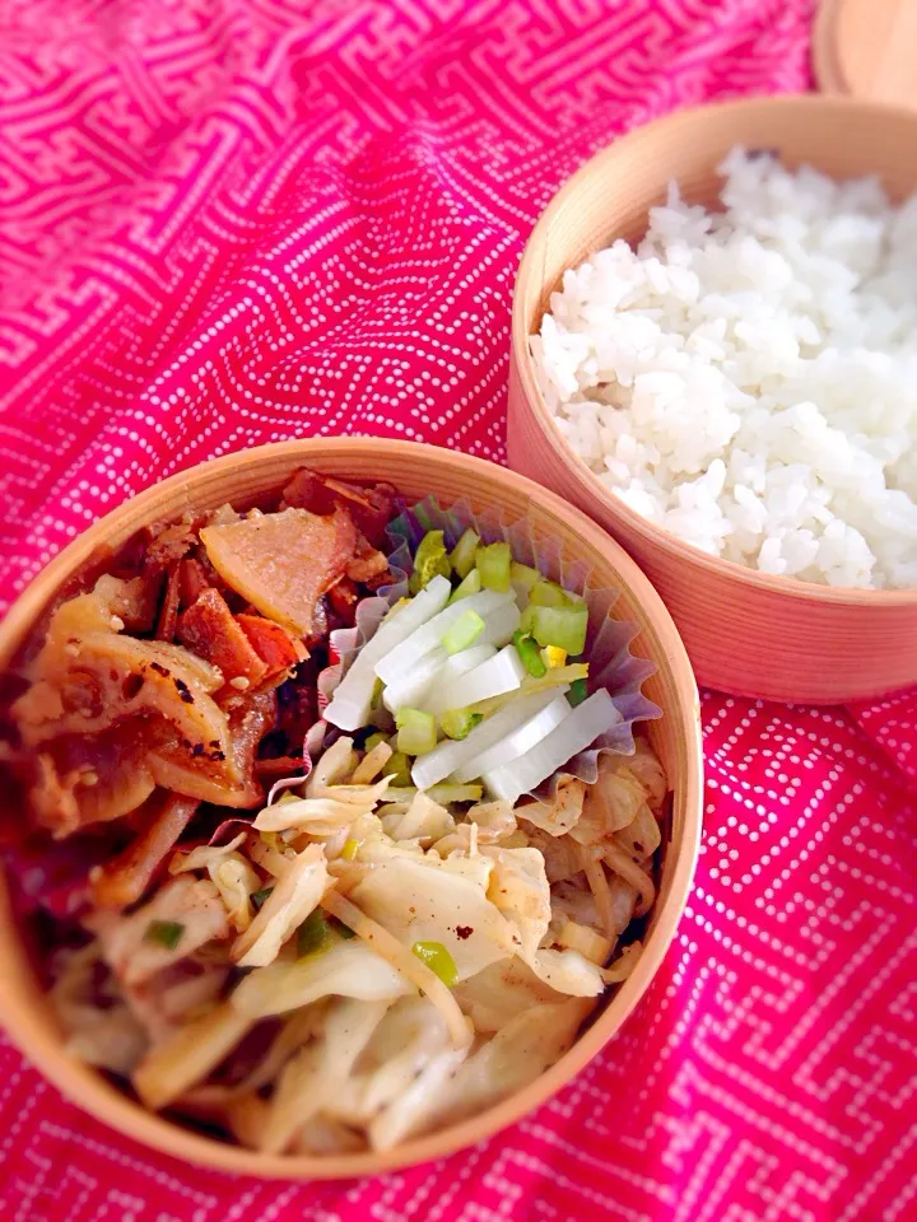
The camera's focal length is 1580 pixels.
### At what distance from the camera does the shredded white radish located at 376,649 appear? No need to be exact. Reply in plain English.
It's roughly 267 millimetres from the lens.

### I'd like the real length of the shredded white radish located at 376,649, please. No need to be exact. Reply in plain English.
It's about 31 millimetres long.

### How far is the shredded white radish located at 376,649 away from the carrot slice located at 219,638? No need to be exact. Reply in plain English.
Straight line: 28 millimetres.

